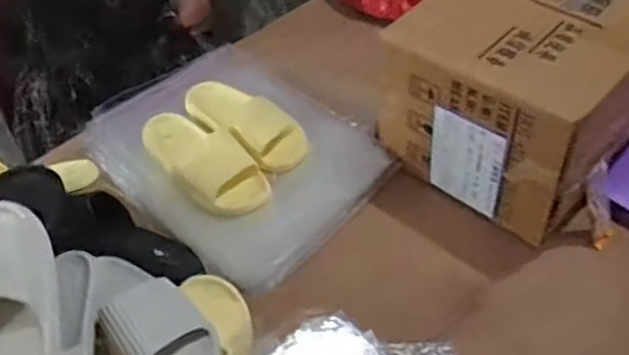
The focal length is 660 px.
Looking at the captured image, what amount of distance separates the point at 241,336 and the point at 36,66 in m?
0.69

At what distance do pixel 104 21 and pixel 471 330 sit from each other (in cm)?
78.3

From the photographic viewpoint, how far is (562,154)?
2.518 ft

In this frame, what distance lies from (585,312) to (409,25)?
16.42 inches

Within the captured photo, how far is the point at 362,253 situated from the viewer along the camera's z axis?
0.97 m

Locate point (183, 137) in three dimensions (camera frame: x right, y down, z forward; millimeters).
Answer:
(-203, -62, 1014)

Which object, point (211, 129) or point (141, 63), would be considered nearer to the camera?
point (211, 129)

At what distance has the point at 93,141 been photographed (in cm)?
104.0

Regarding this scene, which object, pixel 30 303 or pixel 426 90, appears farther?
pixel 426 90

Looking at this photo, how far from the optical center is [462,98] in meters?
0.82

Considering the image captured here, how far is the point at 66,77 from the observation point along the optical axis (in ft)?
3.88

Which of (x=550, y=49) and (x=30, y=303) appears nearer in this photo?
(x=30, y=303)

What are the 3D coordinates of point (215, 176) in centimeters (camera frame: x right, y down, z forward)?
(-14.5, -0.2, 95.8)

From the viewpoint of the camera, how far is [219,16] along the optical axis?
4.695ft

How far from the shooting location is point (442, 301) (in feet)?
3.00

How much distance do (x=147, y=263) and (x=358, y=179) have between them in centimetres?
33.3

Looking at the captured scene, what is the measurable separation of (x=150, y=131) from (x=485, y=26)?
0.53m

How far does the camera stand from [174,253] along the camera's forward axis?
0.88 metres

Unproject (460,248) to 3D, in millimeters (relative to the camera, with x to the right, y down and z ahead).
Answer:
(212, 103, 978)

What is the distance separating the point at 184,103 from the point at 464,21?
0.46m

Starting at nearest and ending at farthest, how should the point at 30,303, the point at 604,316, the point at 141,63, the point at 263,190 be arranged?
the point at 30,303, the point at 604,316, the point at 263,190, the point at 141,63

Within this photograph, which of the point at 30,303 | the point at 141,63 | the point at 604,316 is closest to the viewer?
the point at 30,303

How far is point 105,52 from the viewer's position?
115.7cm
